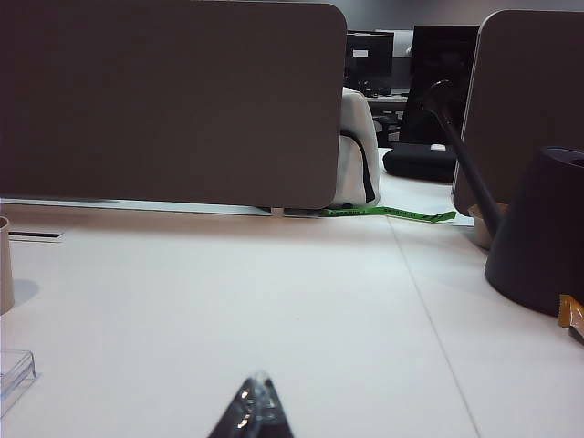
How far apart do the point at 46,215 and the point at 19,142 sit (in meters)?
0.13

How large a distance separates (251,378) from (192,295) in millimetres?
157

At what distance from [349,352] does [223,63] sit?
18.32 inches

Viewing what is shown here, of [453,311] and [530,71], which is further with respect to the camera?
[530,71]

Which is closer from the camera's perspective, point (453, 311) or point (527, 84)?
point (453, 311)

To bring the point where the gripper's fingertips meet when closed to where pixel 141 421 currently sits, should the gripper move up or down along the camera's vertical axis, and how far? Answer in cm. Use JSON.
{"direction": "down", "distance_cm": 11.7}

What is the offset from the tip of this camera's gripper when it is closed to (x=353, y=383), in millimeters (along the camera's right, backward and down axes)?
(58, -263, 106)

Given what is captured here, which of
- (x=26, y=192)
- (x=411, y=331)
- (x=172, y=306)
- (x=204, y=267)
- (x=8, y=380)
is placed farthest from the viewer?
(x=26, y=192)

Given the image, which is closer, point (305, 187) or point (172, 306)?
point (172, 306)

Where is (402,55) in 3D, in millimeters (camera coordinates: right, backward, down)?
(925, -3652, -1424)

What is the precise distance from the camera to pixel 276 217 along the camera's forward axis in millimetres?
736

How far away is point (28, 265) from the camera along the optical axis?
54.5 cm

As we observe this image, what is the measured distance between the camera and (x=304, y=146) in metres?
0.68

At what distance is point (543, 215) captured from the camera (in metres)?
0.46

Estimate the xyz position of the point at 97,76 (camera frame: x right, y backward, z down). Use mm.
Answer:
(-313, -653, -222)

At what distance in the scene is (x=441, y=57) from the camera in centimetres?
266.0

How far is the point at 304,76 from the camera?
2.092 feet

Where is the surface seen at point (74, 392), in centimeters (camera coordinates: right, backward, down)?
(-18.2, -33.9, 14.3)

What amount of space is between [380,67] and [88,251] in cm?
346.6

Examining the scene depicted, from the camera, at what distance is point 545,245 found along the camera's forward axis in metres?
0.46

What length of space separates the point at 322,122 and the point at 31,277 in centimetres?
45.7

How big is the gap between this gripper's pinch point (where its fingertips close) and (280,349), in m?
0.32

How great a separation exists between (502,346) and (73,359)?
1.338 feet

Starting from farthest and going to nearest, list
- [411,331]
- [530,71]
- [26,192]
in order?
1. [26,192]
2. [530,71]
3. [411,331]

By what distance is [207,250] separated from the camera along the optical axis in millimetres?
599

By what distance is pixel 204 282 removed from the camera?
0.51m

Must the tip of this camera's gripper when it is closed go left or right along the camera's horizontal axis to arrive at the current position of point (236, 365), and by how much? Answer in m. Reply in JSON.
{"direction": "left", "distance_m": 0.046}
